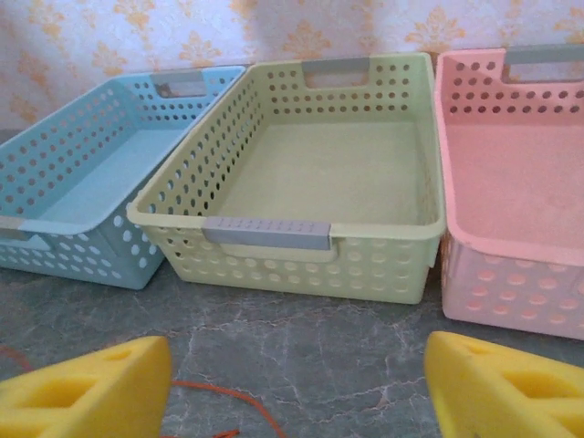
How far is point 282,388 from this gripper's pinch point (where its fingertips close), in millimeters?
148

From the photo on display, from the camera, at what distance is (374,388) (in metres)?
0.214

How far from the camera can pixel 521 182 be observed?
326 mm

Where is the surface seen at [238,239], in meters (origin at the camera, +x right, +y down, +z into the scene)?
(-0.035, 0.014, 0.220)

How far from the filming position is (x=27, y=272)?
33.8 cm

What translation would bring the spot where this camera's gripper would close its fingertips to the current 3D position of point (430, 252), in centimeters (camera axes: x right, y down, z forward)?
(7.6, -1.5, 10.9)

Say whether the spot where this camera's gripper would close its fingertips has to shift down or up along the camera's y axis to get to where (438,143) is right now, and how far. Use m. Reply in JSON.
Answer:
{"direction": "up", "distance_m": 0.086}

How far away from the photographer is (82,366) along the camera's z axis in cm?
7.4

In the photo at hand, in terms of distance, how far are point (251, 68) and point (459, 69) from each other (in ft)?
0.775

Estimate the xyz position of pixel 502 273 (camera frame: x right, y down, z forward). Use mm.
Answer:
(109, 30, 186)

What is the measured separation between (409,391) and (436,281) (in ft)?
0.281

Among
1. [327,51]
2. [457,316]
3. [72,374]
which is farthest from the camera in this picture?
[327,51]

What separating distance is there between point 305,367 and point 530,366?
17.8cm

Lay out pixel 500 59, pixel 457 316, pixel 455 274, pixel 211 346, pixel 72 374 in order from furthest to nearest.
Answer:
1. pixel 500 59
2. pixel 211 346
3. pixel 457 316
4. pixel 455 274
5. pixel 72 374

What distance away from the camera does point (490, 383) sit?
6.5 cm

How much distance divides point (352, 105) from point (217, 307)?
295 mm

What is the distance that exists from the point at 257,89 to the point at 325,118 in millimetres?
93

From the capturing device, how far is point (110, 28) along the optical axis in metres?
0.465

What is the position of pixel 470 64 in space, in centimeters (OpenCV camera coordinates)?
(18.4, -16.0, 37.3)

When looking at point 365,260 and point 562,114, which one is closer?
point 365,260

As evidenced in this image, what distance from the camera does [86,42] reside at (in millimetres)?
486

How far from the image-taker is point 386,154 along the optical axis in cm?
39.1

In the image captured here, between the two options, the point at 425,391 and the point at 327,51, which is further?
the point at 327,51

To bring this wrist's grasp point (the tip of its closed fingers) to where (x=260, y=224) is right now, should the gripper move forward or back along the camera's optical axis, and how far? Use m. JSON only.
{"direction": "forward", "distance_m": 0.119}

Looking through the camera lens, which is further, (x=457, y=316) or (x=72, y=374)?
(x=457, y=316)

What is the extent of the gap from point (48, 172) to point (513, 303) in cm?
46.9

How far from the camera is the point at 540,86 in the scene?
14.41 inches
